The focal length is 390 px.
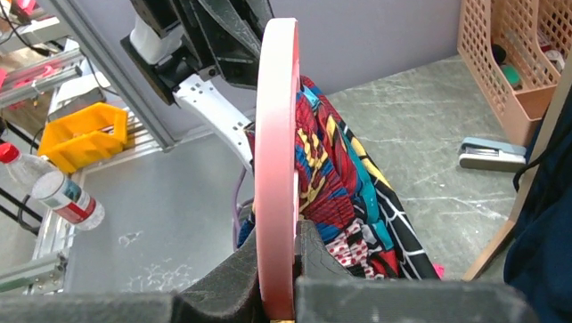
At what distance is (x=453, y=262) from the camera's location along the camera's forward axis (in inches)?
22.08

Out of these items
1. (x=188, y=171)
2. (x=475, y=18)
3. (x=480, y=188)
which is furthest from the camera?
(x=188, y=171)

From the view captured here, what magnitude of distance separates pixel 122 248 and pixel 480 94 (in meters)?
0.757

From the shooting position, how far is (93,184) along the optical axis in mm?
878

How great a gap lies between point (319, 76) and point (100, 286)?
598mm

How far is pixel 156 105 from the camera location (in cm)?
82.8

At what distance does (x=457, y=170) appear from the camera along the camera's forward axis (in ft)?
2.157

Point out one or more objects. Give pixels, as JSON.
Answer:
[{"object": "shorts", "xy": [339, 198]}, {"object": "hanger", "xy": [279, 127]}]

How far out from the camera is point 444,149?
2.265ft

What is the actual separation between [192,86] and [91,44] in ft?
0.710

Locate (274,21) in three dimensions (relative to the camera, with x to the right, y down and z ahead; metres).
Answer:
(-0.003, -0.036, 0.102)

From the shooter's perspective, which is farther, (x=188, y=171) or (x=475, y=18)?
(x=188, y=171)

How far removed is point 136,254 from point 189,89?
1.072 ft

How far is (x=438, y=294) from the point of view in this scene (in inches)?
1.28

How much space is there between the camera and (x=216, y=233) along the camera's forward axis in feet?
2.315

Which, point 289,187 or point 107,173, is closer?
point 289,187

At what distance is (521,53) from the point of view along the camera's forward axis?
2.389 feet

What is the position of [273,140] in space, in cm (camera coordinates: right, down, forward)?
(-0.3, -0.4, 8.2)
